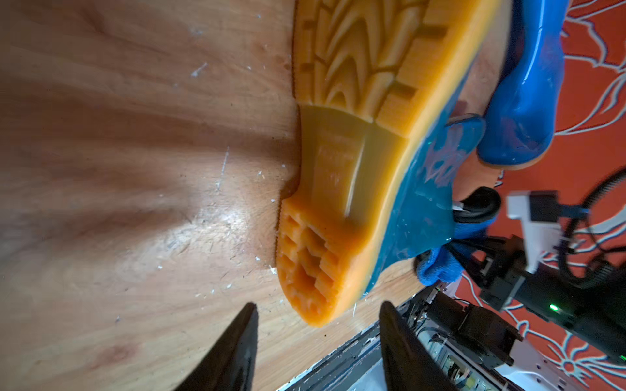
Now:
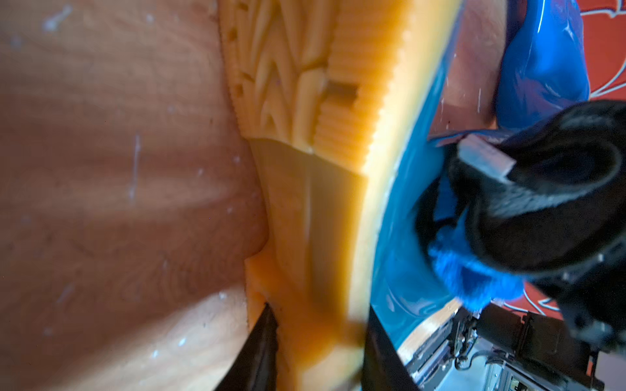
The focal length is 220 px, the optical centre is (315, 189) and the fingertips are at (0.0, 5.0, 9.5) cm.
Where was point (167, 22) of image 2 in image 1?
[258, 70]
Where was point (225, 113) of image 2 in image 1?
[282, 133]
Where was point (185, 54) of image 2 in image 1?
[265, 92]
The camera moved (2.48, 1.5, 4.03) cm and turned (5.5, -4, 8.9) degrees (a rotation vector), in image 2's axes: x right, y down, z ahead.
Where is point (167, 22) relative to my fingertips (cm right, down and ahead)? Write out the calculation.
Match in image 1: (258, 70)
Lens distortion: small
Without the rotation = (258, 70) rotated by (-5.5, 4, -8.9) degrees = (261, 106)
Disparity in x = 261 - 167 = 94 px
Pixels from centre = 261 - 315 = -54 px
Depth = (focal length * move right - pixels from centre * move ahead) / disparity = (220 * 2.48 - (-54) * 4.03) / 94 = (545.6 - (-217.62)) / 94 = 763.22 / 94 = 8.1 cm
Right of the camera ≈ -5.5 cm
Down from the camera ≈ -5.8 cm
From the fingertips = (right, down, depth) - fingertips = (-5.5, -5.8, 8.1) - (0.0, 5.0, 9.5) = (-5.5, -10.8, -1.4) cm
Between the fingers? no
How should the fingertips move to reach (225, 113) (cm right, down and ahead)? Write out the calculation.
Match in image 1: (282, 133)
Lens distortion: small
Without the rotation = (282, 133) rotated by (-5.5, 4, -8.9) degrees = (292, 160)
Disparity in x = 292 - 225 = 67 px
Pixels from centre = 292 - 315 = -23 px
Depth = (focal length * move right - pixels from centre * move ahead) / disparity = (220 * 2.48 - (-23) * 4.03) / 67 = (545.6 - (-92.69)) / 67 = 638.29 / 67 = 9.5 cm
Right of the camera ≈ -3.9 cm
Down from the camera ≈ -3.1 cm
From the fingertips = (right, down, depth) - fingertips = (-3.9, -3.1, 9.5) - (0.0, 5.0, 9.5) = (-3.9, -8.1, 0.0) cm
Between the fingers? no
